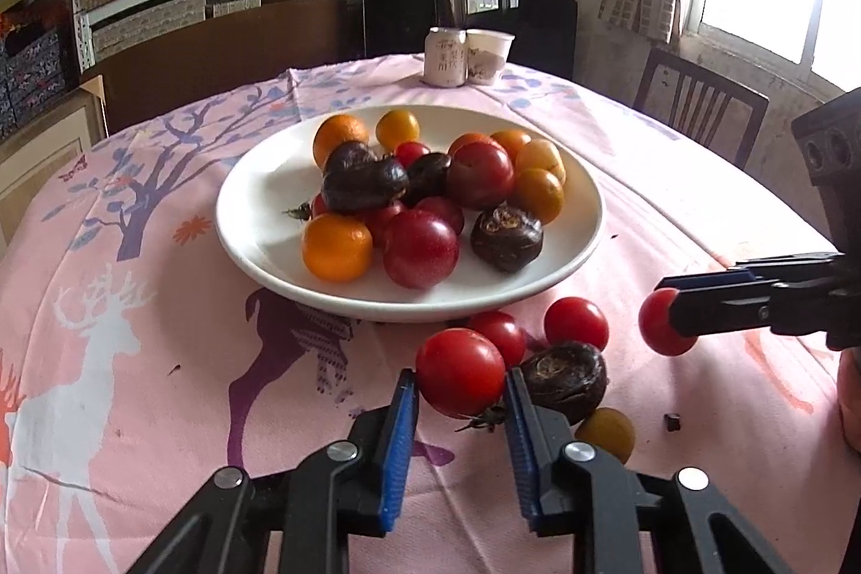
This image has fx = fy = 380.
Input: Which way, left or right, should the paper cup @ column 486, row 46 be dragged across the image to reach the white plate @ column 275, row 176? Return JSON.
Output: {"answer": "left"}
Input: Looking at the frame, which way is the white plate @ column 275, row 176 from the red tomato @ column 459, row 367, up or down? Return JSON.
Output: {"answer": "up"}
Input: Which way, left or right, should the white plate @ column 275, row 176 be dragged across the image to reach the red tomato @ column 459, row 367? Return JSON.
Output: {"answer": "right"}
Input: Which direction, right or left, gets the paper cup over to the small orange @ column 336, row 245? Return JSON.
Output: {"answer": "left"}
Input: If a person carried the red tomato @ column 459, row 367 to the paper cup, would they be moving it farther from the camera or closer to the camera? Return JSON.
Output: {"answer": "farther"}
Input: Is the red tomato @ column 459, row 367 skinnier than 0.01 meters? Return JSON.
Output: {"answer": false}
Input: With the paper cup as the fixed target, is the small orange @ column 336, row 245 moved down or up in the image? Return JSON.
Output: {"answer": "up"}
